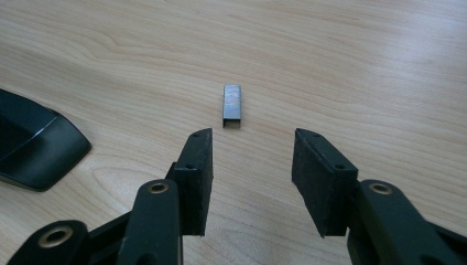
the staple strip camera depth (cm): 17
